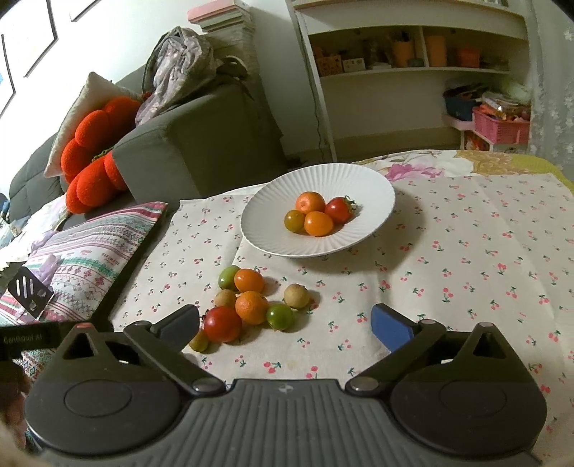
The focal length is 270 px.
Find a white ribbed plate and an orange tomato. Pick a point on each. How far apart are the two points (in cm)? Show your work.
White ribbed plate: pixel (264, 229), depth ≈ 36.3 cm
Orange tomato: pixel (318, 222), depth ≈ 33.6 cm
Gap across the image ≈ 7.0 cm
Depth gap = 36.3 - 33.6 = 2.7 cm
Distance = sqrt(gap across the image^2 + depth gap^2) = sqrt(7.0^2 + 2.7^2) = 7.5 cm
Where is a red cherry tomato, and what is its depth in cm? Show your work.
Pixel: (339, 208)
Edge pixels: (331, 199), (350, 218)
Size in the image = sqrt((350 - 331)^2 + (218 - 199)^2) = 27 px
Real size ≈ 3.5 cm
Distance = focal length * real size / size in the image = 270 * 3.5 / 27 = 35.0 cm
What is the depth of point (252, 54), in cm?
92.2
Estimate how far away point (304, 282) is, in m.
0.308
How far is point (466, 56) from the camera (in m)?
0.737
